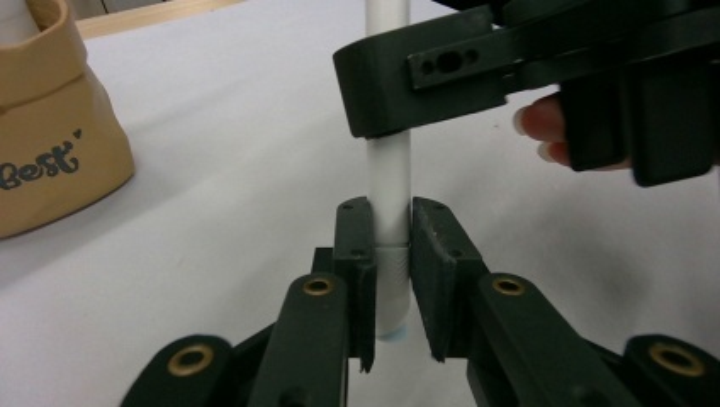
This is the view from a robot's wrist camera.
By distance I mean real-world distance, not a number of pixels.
The spot at (131, 65) and the spot at (138, 241) sit about 17.0 centimeters from each other.
In this image, the depth of the spot at (391, 373) is roughly 13.4 centimeters.
The direct distance between the spot at (185, 256) and the spot at (586, 251) works out to 18.8 centimeters.
The Euclidean distance from the spot at (16, 233) to the spot at (391, 373) measures 16.7 centimeters.
Of the spot at (16, 233) and the spot at (131, 65), the shallower in depth is the spot at (16, 233).
The camera is separated from the spot at (586, 251) by 17.9 centimeters.
The camera is separated from the spot at (245, 161) by 20.5 centimeters.
